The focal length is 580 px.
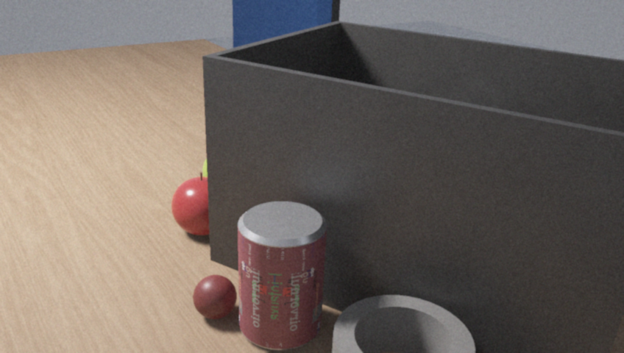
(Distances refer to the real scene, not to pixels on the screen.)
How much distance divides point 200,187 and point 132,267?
111 millimetres

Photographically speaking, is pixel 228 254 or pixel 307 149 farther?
pixel 228 254

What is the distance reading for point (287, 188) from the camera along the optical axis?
0.532 meters

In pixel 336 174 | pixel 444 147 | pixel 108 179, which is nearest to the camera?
pixel 444 147

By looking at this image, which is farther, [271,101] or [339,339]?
[271,101]

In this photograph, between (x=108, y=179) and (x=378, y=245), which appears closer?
(x=378, y=245)

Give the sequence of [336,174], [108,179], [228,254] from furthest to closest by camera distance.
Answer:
[108,179] → [228,254] → [336,174]

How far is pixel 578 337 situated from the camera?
43.5 cm

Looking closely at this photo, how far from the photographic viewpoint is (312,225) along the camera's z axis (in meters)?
0.474

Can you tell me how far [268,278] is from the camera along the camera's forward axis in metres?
0.463

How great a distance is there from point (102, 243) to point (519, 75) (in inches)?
19.52

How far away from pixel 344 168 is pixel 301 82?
8.1 cm

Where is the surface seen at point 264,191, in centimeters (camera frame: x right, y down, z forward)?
(-4.5, 1.4, 54.8)

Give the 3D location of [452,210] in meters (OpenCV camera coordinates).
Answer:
(0.110, 0.027, 0.453)

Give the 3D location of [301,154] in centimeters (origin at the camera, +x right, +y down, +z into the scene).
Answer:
(-0.9, -2.0, 51.0)

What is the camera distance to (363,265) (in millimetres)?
516

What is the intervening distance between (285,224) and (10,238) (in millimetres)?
359

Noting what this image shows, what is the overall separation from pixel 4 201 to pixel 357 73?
472mm

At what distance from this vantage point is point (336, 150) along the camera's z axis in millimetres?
490

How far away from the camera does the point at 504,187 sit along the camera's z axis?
1.393ft

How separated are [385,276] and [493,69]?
286 millimetres

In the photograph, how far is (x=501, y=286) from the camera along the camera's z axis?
1.486 ft

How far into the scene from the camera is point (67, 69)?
4.313 feet
